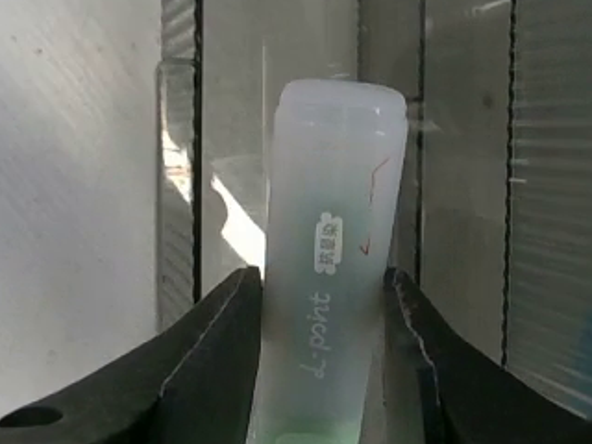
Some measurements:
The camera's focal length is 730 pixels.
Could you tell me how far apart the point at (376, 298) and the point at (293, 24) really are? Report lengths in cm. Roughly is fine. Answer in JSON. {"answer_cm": 16}
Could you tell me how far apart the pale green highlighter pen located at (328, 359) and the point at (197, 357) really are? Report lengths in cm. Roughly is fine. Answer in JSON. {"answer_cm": 6}
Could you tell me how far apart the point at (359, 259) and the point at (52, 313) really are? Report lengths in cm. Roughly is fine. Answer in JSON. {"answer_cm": 16}
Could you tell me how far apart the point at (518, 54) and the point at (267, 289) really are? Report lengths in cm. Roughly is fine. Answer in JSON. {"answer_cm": 10}
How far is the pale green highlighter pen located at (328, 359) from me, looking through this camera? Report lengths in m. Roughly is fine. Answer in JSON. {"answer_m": 0.16}
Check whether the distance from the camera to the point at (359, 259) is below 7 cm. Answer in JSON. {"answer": false}
